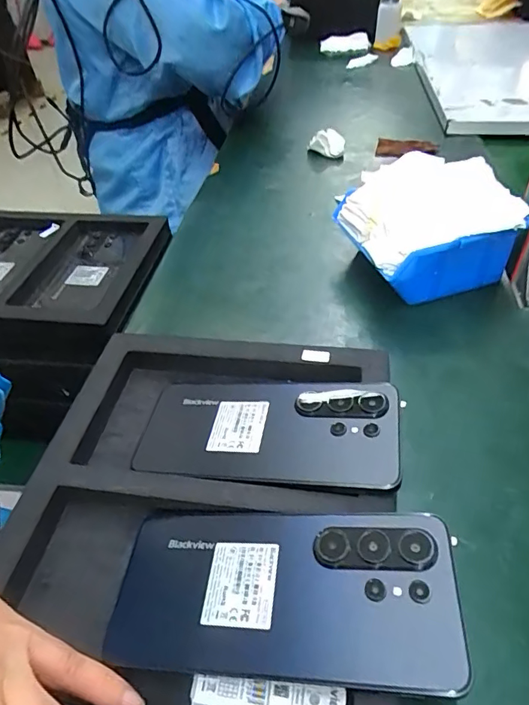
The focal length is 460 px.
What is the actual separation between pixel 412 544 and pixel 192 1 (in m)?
0.79

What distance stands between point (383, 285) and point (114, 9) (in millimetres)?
612

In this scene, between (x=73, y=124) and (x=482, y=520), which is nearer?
(x=482, y=520)

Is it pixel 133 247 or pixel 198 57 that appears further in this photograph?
pixel 198 57

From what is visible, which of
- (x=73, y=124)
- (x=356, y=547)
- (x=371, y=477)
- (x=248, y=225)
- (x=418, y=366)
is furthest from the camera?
(x=73, y=124)

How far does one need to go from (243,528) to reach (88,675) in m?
0.10

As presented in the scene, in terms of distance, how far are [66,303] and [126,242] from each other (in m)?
0.14

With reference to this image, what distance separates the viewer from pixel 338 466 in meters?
0.27

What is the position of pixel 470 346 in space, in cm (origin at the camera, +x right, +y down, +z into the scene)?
(17.0, -0.5, 38.2)

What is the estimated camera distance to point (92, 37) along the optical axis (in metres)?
0.73

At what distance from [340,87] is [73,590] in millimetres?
1072

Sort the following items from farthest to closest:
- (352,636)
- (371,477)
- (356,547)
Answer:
(371,477), (356,547), (352,636)

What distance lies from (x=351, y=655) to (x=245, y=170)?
64.8 centimetres

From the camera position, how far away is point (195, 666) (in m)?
0.21

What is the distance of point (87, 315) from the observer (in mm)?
471

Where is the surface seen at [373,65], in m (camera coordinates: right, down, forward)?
(0.265, -0.697, 1.128)

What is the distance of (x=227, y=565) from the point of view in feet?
0.79

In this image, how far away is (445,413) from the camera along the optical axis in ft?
1.10

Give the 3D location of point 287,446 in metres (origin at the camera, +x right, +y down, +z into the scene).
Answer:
(0.014, 0.059, 0.287)

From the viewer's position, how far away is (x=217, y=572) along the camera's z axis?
0.24 metres

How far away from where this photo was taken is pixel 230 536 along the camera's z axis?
25.2 cm

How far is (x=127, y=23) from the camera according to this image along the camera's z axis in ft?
2.29
